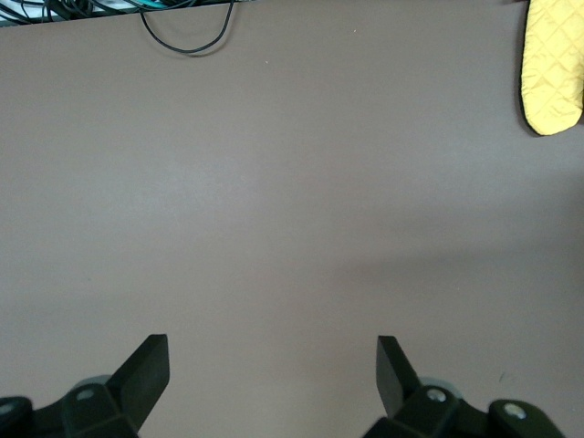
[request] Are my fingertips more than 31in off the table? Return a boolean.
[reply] false
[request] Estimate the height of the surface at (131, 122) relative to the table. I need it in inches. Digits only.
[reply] 0.0
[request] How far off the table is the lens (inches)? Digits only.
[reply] 24.0
